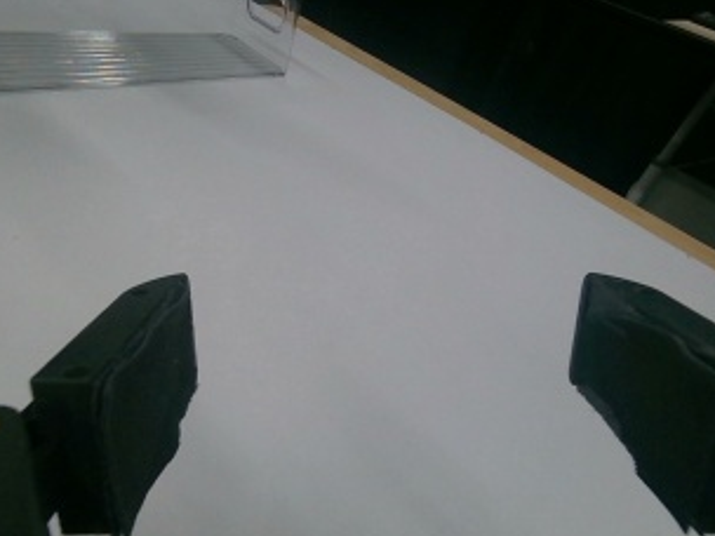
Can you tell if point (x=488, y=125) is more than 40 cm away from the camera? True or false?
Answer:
true
